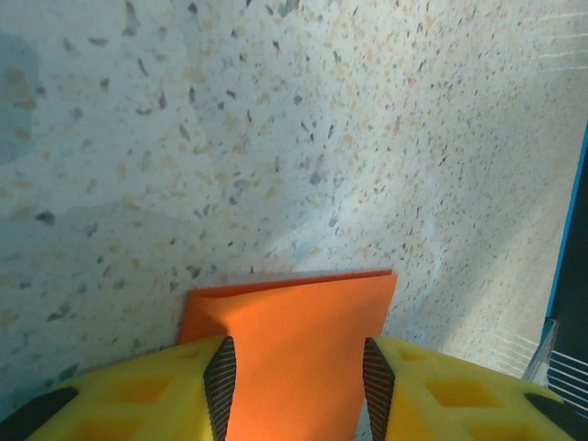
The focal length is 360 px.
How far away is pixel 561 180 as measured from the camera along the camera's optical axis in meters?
0.343

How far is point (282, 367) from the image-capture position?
11.4 centimetres

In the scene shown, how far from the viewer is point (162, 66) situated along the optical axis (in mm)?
68

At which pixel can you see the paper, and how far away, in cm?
(294,331), 11.3 cm

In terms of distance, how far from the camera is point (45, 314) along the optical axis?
6.4 cm

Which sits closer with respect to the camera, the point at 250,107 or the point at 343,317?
the point at 250,107

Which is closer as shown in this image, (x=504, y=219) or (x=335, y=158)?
(x=335, y=158)

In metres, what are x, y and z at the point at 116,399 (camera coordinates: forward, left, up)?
(0.062, 0.031, -0.031)

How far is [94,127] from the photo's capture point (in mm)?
63

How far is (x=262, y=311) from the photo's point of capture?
10.1 cm

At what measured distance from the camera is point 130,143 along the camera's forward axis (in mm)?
67

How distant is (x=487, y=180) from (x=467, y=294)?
73 millimetres

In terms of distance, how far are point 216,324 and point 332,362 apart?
0.199 feet

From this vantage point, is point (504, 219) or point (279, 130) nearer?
point (279, 130)

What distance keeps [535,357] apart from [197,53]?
58.6 cm

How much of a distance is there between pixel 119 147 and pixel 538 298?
473 millimetres

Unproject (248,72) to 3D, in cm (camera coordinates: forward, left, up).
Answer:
(8.1, 1.0, 3.4)

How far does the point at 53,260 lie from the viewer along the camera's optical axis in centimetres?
6.3
